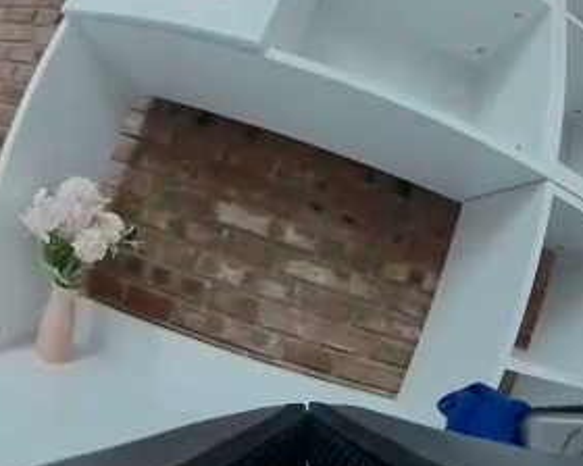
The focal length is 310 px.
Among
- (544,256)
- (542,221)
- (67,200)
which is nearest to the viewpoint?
(542,221)

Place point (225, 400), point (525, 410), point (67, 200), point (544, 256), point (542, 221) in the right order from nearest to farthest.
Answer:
point (525, 410), point (542, 221), point (67, 200), point (225, 400), point (544, 256)

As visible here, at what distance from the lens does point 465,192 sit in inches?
20.60

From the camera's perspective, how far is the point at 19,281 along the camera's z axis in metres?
0.411

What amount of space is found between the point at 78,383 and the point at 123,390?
0.072 meters

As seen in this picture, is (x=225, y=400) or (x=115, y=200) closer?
(x=225, y=400)

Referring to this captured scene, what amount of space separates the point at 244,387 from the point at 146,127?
58.0 centimetres

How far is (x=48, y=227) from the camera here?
13.85 inches

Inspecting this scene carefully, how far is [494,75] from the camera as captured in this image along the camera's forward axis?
1.755 ft

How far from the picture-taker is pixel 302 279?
0.646 m

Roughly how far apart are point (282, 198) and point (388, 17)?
1.459ft

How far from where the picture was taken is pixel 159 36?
0.365m

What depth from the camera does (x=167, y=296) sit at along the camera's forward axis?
0.636 m

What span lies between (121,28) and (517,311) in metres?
0.642

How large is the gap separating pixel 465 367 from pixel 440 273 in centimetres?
28.5

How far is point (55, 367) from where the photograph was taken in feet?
1.369

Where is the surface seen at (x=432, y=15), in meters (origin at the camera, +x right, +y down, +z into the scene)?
(0.270, -0.432, 0.523)

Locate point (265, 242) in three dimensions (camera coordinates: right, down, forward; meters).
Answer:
(-0.054, 0.019, 0.648)

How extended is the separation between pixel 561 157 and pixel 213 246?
82.3 cm

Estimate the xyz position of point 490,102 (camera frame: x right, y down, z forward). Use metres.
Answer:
(0.386, -0.260, 0.533)

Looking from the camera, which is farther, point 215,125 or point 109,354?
point 215,125

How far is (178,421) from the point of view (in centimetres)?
41.5

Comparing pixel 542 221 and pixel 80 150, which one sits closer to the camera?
pixel 542 221
